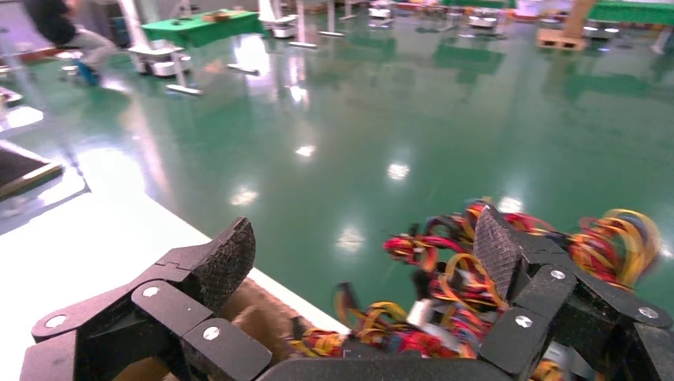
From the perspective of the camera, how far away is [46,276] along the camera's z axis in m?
0.860

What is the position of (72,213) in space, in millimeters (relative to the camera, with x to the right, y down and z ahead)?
(-820, 58, 1055)

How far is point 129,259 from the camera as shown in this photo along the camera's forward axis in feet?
2.936

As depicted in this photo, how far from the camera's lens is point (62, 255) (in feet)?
2.996

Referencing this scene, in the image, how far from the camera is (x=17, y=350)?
2.331 feet

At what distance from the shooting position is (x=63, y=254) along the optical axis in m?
0.920

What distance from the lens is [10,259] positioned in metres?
0.916

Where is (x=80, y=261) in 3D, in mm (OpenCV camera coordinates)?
(-676, 176, 897)

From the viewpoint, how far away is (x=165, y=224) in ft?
3.271

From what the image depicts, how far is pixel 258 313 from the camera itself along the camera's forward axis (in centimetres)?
46.8

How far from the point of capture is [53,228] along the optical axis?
1002 millimetres
